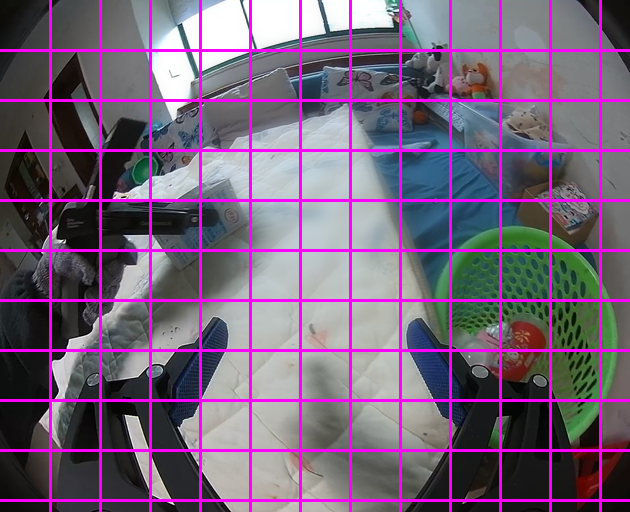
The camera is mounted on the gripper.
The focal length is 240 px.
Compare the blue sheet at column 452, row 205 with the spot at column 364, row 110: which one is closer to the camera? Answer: the blue sheet at column 452, row 205
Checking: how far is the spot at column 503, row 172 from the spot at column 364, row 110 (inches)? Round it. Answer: 35 inches
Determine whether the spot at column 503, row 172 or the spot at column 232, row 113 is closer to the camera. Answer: the spot at column 503, row 172
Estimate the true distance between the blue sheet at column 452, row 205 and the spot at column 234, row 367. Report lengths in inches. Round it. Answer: 29 inches
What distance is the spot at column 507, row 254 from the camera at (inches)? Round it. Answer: 10 inches
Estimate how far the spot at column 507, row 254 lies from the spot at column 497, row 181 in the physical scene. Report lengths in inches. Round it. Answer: 24 inches
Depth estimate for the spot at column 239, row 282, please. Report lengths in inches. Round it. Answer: 9 inches
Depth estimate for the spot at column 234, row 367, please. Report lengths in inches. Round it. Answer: 7 inches
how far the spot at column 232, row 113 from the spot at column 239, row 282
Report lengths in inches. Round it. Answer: 59 inches
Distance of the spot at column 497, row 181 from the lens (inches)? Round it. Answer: 26 inches
